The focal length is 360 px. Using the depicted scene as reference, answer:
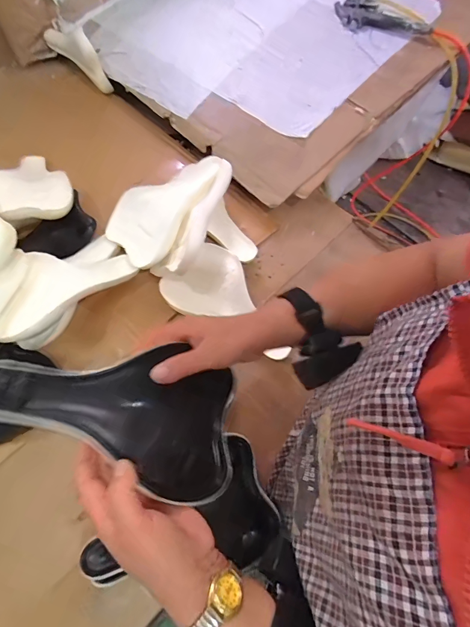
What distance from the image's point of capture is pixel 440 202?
1.496m

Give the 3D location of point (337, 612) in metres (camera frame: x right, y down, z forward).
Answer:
(0.070, 0.203, 0.284)

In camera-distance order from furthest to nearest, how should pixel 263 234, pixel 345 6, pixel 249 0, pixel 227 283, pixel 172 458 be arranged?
pixel 249 0 > pixel 345 6 > pixel 263 234 > pixel 227 283 > pixel 172 458

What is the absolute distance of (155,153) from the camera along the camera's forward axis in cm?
76.3

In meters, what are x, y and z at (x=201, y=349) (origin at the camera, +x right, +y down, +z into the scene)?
(-0.034, 0.032, 0.360)

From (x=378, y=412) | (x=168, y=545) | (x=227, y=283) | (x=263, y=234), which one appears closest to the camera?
(x=378, y=412)

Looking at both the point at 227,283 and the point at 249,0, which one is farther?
the point at 249,0

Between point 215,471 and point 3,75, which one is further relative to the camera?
point 3,75

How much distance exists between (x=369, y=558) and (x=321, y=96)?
2.686 feet

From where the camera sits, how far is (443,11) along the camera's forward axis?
80.3 cm

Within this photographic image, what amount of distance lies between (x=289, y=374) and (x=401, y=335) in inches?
12.99

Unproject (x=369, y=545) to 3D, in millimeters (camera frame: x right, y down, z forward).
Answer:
(81, 139, 247)

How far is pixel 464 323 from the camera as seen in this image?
0.171 metres

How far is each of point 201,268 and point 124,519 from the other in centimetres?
42.3

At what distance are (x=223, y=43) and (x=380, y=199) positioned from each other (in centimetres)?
97.7

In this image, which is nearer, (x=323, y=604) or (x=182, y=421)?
(x=323, y=604)

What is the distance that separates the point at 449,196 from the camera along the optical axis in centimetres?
151.7

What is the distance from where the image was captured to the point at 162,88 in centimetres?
73.9

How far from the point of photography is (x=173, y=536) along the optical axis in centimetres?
30.0

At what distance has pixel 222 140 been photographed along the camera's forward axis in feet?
2.288

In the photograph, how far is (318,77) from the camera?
2.461 ft

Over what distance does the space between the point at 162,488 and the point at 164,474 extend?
0.42 inches

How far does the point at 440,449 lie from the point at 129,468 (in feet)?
0.731
